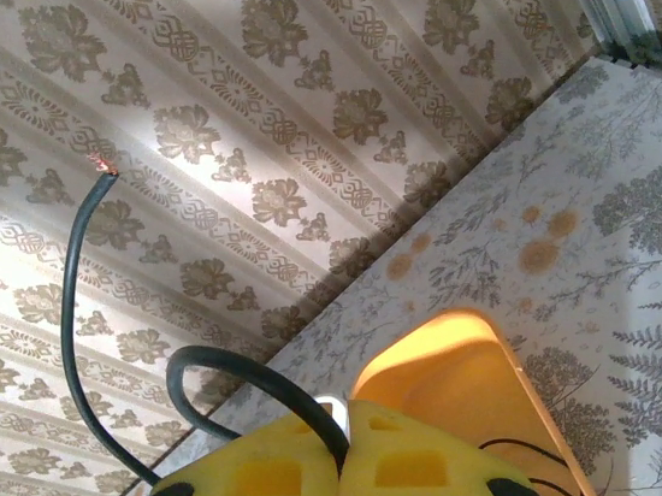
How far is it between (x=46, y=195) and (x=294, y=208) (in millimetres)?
274

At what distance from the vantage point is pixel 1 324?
1.877ft

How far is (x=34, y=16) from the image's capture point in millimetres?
415

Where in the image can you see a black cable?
(70, 324)

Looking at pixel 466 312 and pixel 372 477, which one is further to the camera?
pixel 466 312

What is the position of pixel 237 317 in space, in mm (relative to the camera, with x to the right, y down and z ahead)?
(-131, 97, 658)

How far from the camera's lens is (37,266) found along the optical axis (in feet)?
1.785

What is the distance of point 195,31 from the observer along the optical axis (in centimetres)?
45.5

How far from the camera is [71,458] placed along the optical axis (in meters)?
0.728

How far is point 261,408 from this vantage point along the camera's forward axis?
25.71 inches

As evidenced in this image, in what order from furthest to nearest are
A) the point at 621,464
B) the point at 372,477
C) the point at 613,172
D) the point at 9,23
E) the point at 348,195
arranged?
the point at 348,195
the point at 613,172
the point at 9,23
the point at 621,464
the point at 372,477

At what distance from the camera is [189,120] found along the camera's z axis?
499 millimetres

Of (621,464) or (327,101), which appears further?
(327,101)

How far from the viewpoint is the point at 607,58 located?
545mm

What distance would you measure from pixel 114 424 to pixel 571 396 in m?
0.641

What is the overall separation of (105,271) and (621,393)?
549 mm

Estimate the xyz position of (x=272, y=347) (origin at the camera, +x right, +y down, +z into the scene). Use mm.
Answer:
(-88, 149, 706)

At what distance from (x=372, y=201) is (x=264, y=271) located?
0.559ft
